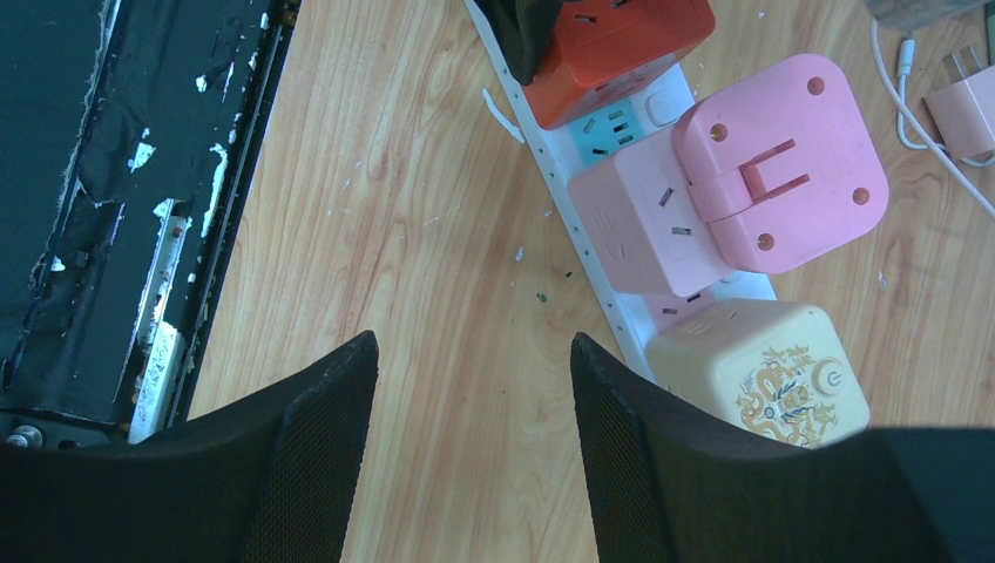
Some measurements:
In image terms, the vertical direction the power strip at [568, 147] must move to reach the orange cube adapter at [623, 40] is up.
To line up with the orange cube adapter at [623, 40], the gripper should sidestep right.
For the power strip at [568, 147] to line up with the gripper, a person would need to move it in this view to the left.
